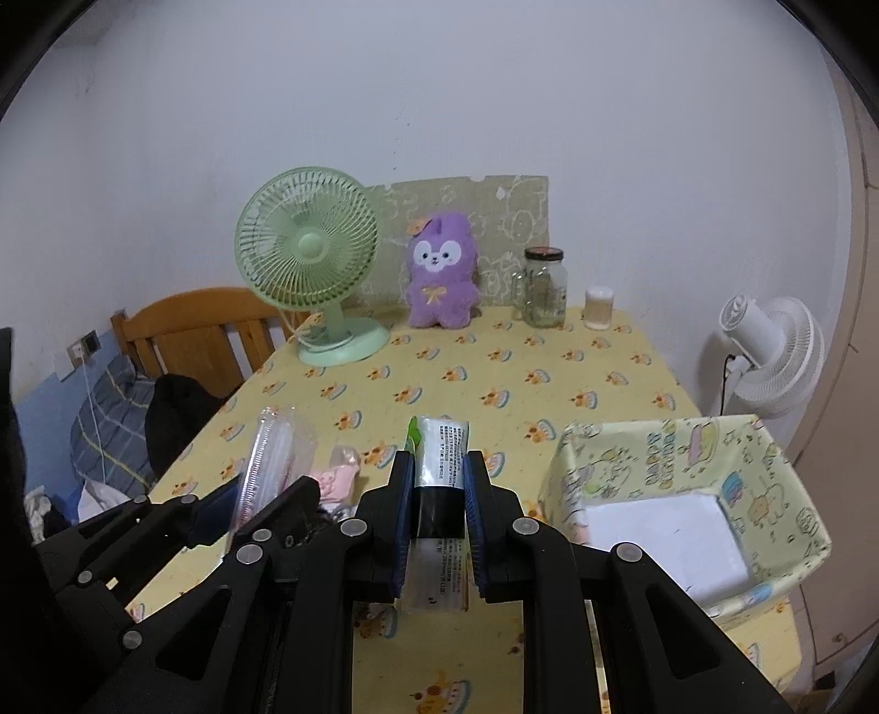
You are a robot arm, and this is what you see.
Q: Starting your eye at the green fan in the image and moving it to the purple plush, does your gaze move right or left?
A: right
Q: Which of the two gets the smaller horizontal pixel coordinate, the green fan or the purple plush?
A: the green fan
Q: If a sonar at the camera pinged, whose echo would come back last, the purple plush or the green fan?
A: the purple plush
